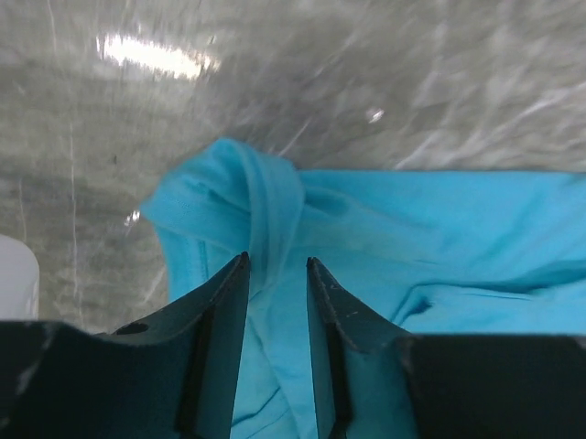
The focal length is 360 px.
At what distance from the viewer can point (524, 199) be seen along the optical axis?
0.20 m

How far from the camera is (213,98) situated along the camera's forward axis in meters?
0.17

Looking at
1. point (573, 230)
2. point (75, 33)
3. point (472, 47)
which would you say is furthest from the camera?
point (573, 230)

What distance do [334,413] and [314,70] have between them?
14.9 cm

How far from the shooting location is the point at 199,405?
70mm

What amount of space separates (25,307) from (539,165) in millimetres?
286

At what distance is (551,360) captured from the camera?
0.105 feet

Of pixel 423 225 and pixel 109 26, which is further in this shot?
pixel 423 225

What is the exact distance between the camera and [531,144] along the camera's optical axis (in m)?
0.20

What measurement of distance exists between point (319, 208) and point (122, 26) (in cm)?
11.8

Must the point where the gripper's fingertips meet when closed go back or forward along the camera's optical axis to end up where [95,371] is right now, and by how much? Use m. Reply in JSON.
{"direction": "back", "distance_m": 0.110}

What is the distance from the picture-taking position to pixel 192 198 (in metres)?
0.16

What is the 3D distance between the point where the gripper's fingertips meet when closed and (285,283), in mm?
55

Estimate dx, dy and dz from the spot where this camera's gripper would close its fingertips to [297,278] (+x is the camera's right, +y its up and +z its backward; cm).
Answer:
(0.9, -1.4, -5.2)

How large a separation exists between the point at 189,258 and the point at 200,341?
0.373ft

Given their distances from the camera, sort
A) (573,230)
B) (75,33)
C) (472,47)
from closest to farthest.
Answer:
(75,33) → (472,47) → (573,230)

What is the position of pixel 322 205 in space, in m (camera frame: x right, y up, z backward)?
(0.015, 0.008, -0.177)

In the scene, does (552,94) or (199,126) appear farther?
(552,94)

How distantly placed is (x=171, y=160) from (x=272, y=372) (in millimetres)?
139

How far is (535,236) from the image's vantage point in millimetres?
208

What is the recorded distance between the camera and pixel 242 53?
161 mm

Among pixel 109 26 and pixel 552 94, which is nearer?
pixel 109 26

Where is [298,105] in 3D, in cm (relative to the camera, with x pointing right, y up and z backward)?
(0.3, 5.6, -17.3)

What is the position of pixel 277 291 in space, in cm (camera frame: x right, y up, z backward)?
(-0.8, -3.9, -20.3)

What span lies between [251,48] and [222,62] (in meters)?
0.01

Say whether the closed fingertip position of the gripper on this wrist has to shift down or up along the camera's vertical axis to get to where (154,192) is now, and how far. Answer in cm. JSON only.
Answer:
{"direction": "up", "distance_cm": 3.1}

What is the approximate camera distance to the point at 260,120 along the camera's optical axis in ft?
0.57
